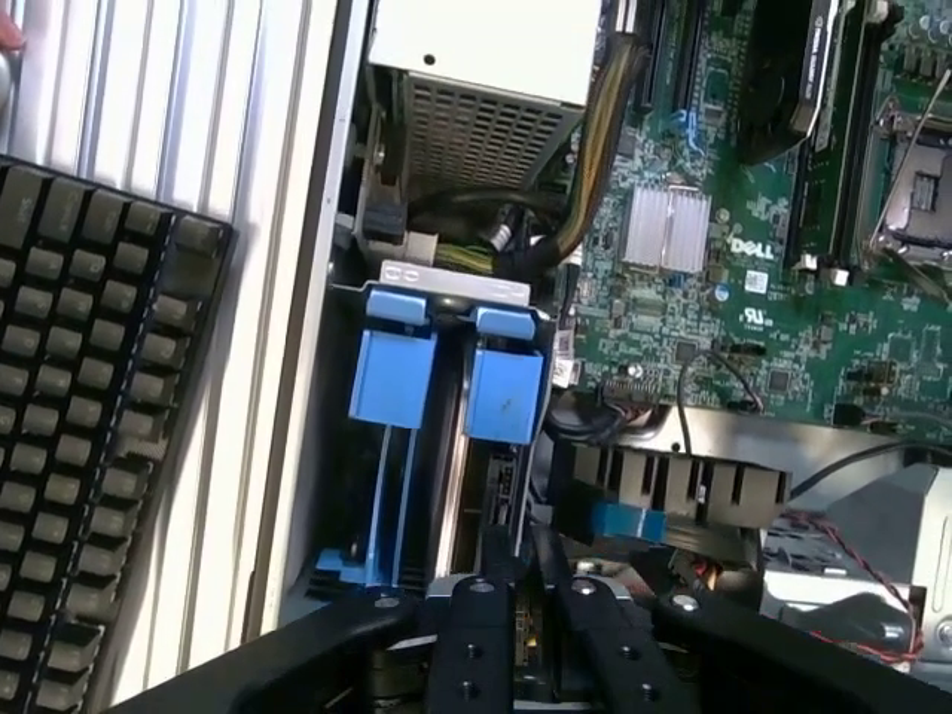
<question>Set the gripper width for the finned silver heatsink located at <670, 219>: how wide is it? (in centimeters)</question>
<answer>My estimate is 4.4 cm.</answer>
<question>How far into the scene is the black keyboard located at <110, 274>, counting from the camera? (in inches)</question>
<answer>Around 11.1 in.</answer>
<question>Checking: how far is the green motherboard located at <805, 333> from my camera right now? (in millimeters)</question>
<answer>It's roughly 335 mm from the lens.</answer>
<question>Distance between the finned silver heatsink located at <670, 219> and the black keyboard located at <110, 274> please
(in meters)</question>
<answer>Straight line: 0.286 m.</answer>
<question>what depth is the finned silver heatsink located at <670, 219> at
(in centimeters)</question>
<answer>Estimated at 31.4 cm.</answer>
